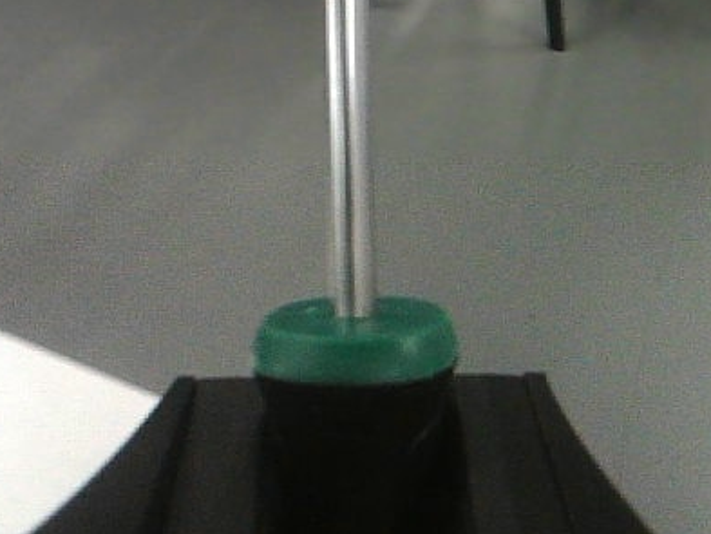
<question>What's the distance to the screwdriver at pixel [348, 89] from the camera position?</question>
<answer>0.3 feet</answer>
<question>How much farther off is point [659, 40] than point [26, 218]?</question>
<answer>1.7 feet</answer>
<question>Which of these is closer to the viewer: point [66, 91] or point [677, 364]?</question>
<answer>point [677, 364]</answer>
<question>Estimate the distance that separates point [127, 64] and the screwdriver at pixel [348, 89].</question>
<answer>7.1 feet</answer>
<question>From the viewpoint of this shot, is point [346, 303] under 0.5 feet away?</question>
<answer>yes</answer>
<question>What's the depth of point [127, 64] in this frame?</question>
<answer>7.0 feet</answer>
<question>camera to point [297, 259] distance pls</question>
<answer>5.4 feet</answer>
